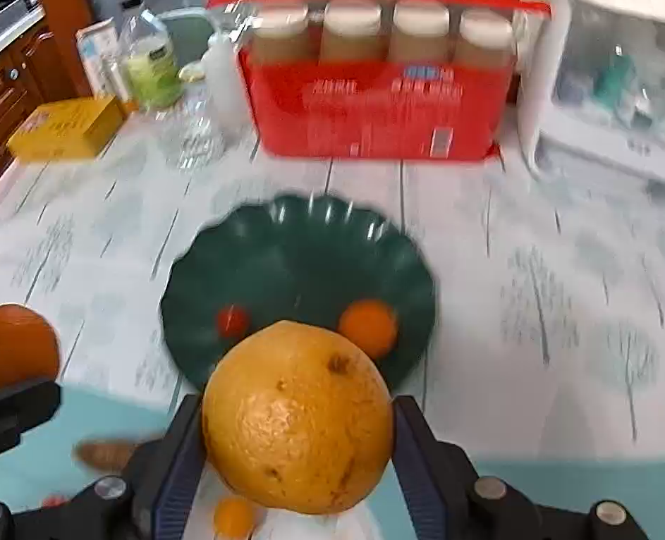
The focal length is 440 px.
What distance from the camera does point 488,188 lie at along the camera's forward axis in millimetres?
478

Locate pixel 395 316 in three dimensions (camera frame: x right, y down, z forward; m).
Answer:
(0.055, 0.040, 0.371)

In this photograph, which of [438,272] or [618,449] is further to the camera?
[438,272]

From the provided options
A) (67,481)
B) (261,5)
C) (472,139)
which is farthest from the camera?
(472,139)

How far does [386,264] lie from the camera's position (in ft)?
1.31

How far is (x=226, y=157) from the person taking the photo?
52.4cm

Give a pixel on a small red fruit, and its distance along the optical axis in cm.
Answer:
(232,320), 35.6 cm

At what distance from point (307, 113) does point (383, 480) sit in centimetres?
36.4

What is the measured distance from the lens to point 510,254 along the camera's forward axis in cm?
42.2

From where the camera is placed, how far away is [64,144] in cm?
52.8

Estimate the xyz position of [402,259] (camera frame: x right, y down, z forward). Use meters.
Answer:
(0.065, -0.010, 0.396)

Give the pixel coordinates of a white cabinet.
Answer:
(643,89)

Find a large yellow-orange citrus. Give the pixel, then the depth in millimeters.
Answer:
(297,417), 94 millimeters

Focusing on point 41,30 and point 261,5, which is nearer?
point 261,5

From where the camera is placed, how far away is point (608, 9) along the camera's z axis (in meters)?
0.28

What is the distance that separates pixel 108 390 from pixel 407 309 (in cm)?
28.1

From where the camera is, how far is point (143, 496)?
7.1cm

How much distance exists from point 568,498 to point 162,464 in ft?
1.10

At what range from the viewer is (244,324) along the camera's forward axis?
0.36m

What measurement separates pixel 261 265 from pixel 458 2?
1.068 feet
